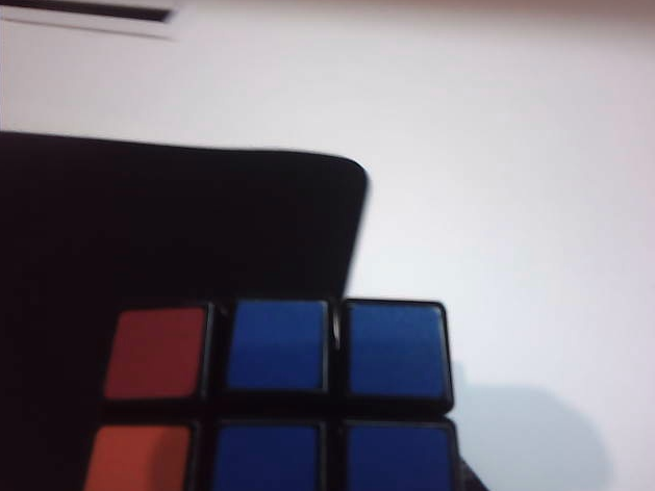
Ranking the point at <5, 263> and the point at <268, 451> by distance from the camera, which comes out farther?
point at <5, 263>
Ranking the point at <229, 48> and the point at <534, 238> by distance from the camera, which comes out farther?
point at <229, 48>
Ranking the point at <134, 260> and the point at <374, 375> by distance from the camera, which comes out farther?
point at <134, 260>
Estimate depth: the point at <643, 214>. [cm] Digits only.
18.8
